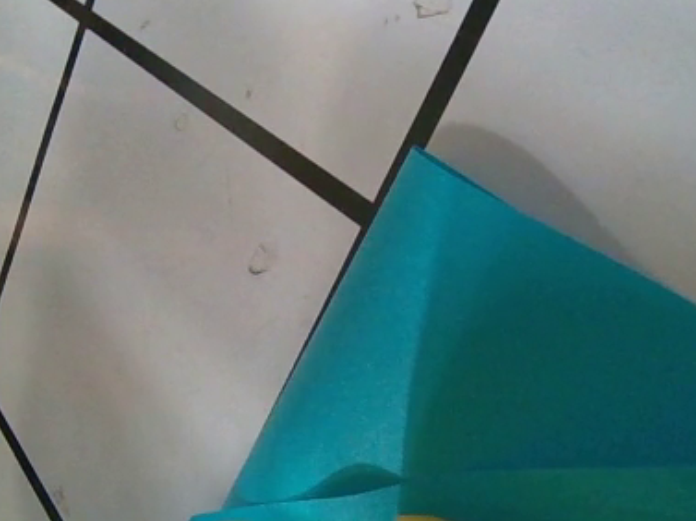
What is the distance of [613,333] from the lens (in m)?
0.08

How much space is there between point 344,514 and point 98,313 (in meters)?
0.08

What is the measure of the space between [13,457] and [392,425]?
12.5 centimetres

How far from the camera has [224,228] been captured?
0.423 feet

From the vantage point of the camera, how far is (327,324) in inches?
3.98

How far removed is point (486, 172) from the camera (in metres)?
0.10

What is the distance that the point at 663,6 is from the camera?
0.273 feet

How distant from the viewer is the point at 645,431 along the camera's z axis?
76 millimetres

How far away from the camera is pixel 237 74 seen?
0.424 ft

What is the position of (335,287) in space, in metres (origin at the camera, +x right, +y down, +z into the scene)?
(-0.002, 0.004, 0.112)

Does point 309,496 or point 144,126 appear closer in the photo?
point 309,496

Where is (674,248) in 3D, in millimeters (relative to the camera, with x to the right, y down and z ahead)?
(35, -1, 80)

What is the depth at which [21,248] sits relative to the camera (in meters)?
0.18

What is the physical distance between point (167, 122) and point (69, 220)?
41 millimetres

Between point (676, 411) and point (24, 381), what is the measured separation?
151 millimetres

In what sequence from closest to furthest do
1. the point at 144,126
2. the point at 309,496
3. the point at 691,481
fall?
the point at 691,481 < the point at 309,496 < the point at 144,126

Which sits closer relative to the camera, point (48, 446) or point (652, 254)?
point (652, 254)

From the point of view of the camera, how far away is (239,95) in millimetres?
129

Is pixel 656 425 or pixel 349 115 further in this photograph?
pixel 349 115

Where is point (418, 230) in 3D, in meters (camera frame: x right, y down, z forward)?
(0.009, -0.004, 0.093)

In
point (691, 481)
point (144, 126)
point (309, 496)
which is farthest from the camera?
point (144, 126)

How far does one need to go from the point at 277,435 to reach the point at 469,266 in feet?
0.12

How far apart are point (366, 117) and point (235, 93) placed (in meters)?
0.03
